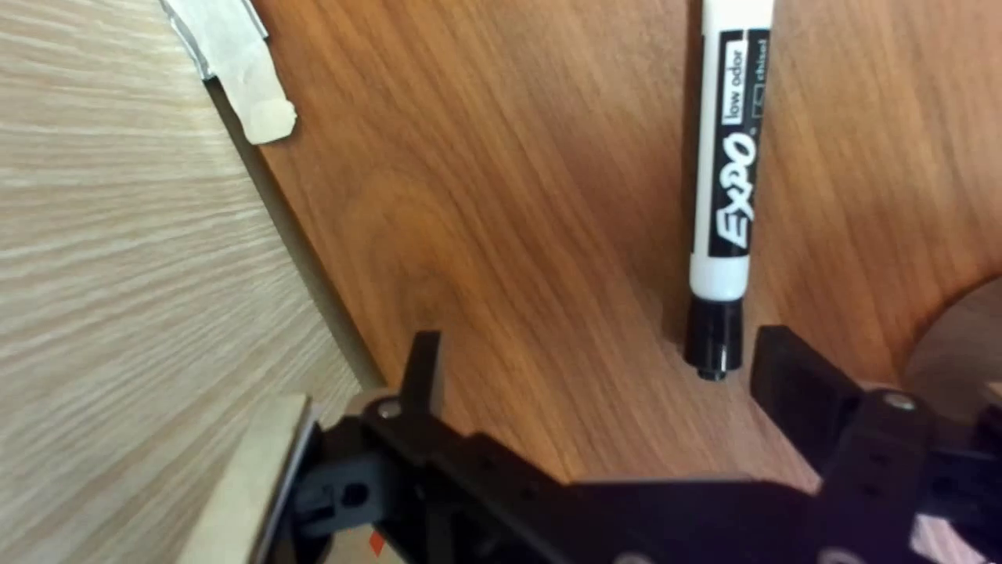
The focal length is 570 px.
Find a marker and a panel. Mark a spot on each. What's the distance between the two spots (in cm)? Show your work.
Marker: at (727, 156), depth ≈ 17.0 cm
Panel: at (149, 203), depth ≈ 15.5 cm
Difference in the image plane ≈ 16.3 cm
Depth difference = 17.0 - 15.5 = 1.5 cm
Distance = sqrt(difference in the image plane^2 + depth difference^2) = sqrt(16.3^2 + 1.5^2) = 16.4 cm
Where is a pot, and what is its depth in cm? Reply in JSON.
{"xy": [960, 345], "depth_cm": 16.6}
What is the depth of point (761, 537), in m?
0.082
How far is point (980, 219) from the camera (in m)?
0.175
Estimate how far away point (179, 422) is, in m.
0.138
